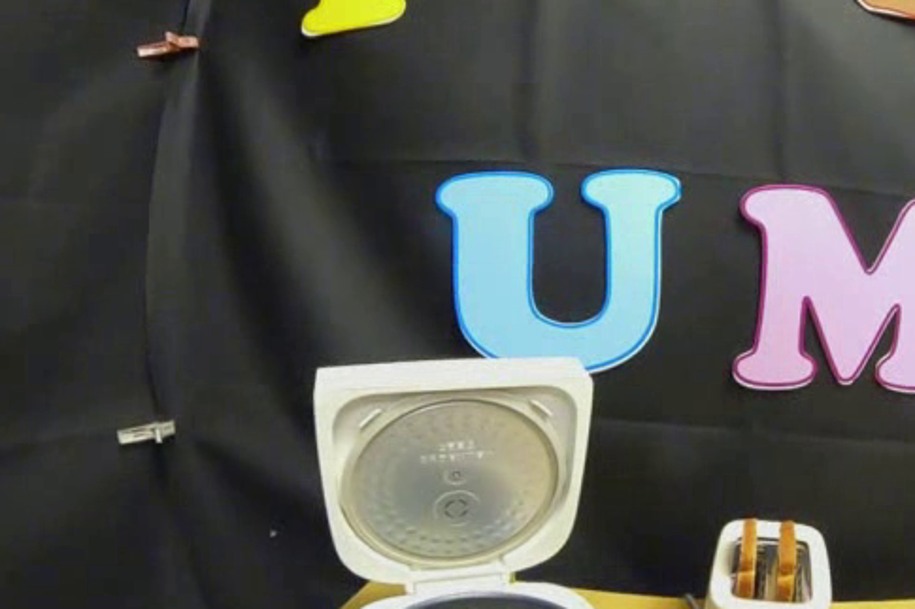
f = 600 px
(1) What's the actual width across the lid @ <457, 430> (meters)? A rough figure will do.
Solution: Around 0.24 m
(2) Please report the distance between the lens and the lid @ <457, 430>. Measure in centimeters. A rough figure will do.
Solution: Around 51 cm
